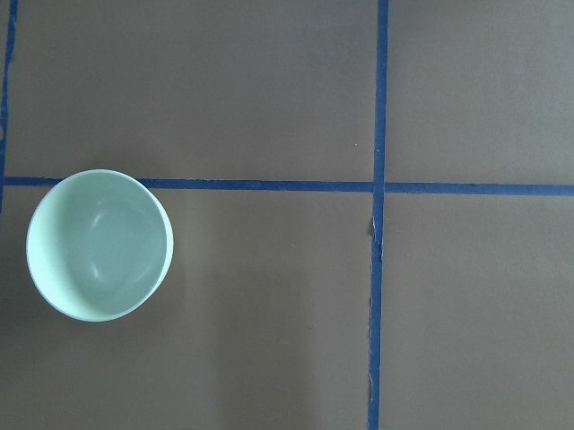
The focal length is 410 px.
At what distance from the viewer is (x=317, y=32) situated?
41.5 cm

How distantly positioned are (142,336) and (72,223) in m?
0.132

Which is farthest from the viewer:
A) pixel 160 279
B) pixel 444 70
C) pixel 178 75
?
pixel 178 75

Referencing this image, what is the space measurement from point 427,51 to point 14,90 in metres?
0.435

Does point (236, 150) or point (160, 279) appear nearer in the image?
point (160, 279)

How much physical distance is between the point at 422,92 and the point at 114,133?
1.035 ft

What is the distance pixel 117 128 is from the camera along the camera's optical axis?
434mm

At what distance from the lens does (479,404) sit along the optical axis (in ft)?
1.250

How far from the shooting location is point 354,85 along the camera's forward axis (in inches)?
16.07

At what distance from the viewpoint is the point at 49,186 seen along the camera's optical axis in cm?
43.9

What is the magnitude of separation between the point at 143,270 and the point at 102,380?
12.2 cm

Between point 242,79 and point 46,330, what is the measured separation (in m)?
0.330

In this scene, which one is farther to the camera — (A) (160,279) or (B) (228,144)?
(B) (228,144)

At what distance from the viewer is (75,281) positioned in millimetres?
406

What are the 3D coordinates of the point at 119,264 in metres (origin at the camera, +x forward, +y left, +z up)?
(0.418, 0.170, -0.052)

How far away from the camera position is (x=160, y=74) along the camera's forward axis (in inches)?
16.97

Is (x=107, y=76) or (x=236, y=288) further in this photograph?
(x=107, y=76)

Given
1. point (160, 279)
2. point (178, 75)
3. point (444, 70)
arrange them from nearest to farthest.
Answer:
1. point (160, 279)
2. point (444, 70)
3. point (178, 75)

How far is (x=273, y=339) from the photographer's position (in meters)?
0.404

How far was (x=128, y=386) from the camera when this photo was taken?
1.370ft

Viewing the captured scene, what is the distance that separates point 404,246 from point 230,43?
0.269 m

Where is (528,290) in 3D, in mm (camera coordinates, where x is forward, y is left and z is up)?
(382, -222, -71)

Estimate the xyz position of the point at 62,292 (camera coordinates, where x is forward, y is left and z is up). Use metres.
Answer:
(0.388, 0.211, -0.074)
